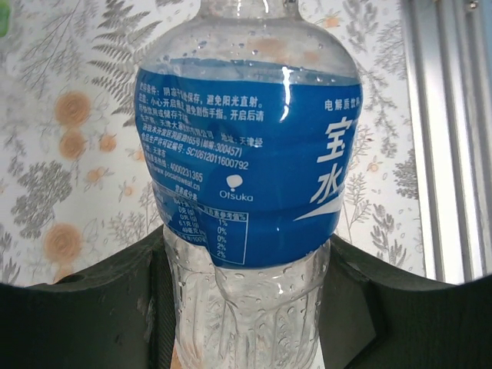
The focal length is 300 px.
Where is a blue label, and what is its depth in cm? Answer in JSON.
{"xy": [247, 157], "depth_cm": 6.2}
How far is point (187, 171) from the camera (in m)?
0.070
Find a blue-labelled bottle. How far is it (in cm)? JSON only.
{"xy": [248, 92], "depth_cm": 5.8}
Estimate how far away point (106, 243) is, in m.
0.316
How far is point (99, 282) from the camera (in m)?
0.070
